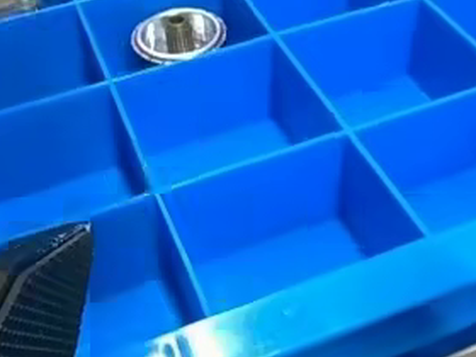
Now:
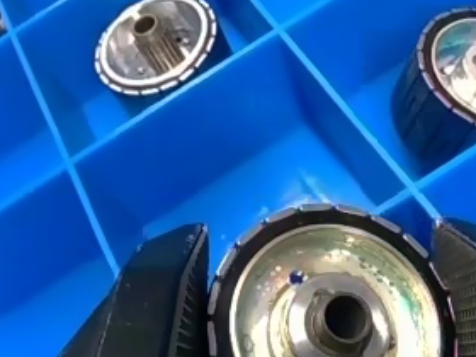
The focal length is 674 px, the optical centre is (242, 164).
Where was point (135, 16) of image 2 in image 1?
[171, 15]
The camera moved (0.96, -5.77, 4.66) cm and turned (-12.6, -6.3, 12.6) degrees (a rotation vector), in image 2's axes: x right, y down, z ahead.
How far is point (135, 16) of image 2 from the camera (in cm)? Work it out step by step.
In image 1: (171, 15)
Lens distortion: small
Corrected for the turn = (171, 15) rotated by (12.6, 6.3, -12.6) degrees = (193, -135)
Shift in y = -135 - 16 = -151 px
Pixels from centre = -135 - 164 = -299 px
Depth = (focal length * move down - pixels from centre * move ahead) / shift = (674 * (-5.77) - (-299) * 4.66) / (-151) = (-3888.98 - (-1393.34)) / (-151) = -2495.64 / (-151) = 16.5 cm
